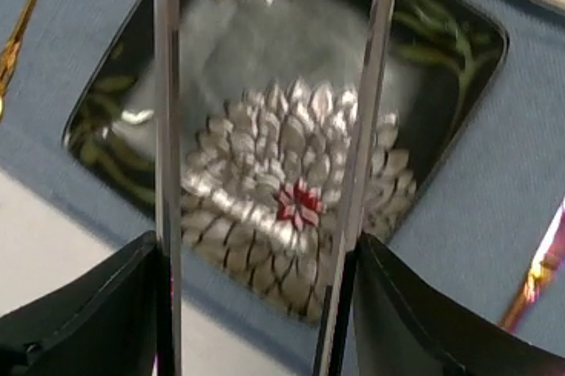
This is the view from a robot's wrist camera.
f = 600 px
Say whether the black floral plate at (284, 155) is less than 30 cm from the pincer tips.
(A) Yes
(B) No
A
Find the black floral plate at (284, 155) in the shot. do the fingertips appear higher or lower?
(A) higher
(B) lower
B
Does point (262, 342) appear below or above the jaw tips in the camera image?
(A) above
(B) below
B
